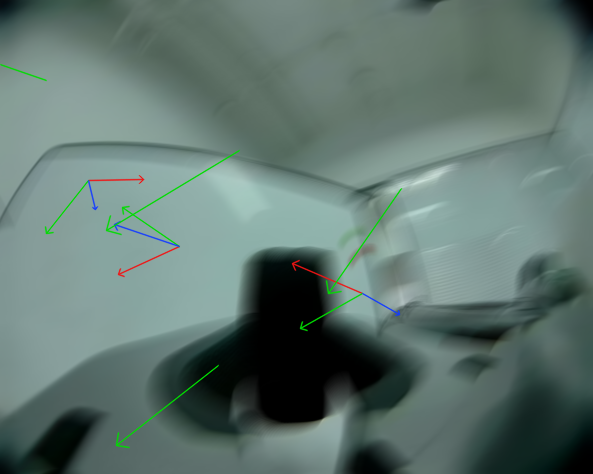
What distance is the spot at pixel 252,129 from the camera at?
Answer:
6.5 feet
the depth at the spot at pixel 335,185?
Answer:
5.7 feet
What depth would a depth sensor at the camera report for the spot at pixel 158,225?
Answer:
0.8 feet
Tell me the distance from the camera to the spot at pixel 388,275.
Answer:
5.1 feet
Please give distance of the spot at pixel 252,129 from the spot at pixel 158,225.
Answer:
7.6 feet
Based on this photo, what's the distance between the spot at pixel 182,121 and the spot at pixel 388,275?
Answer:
8.1 feet
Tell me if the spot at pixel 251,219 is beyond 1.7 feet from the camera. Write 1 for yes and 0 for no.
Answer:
0
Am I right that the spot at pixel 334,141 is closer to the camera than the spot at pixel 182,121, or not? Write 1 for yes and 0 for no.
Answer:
0
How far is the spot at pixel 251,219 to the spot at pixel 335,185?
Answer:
5.2 feet
